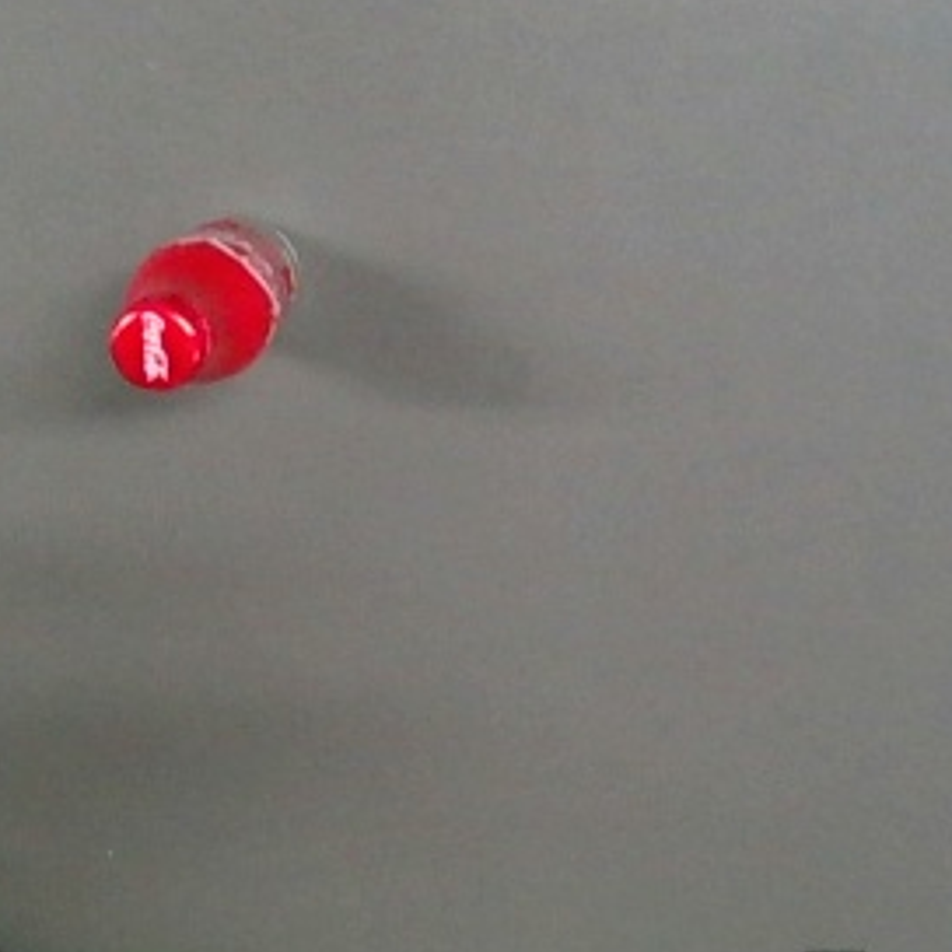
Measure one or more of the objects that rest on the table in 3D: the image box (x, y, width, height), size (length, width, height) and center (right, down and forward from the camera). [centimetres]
1. red bottle: [108, 217, 186, 175]; [4.4, 4.2, 18.9]; [-9.2, -7.1, 49.7] cm

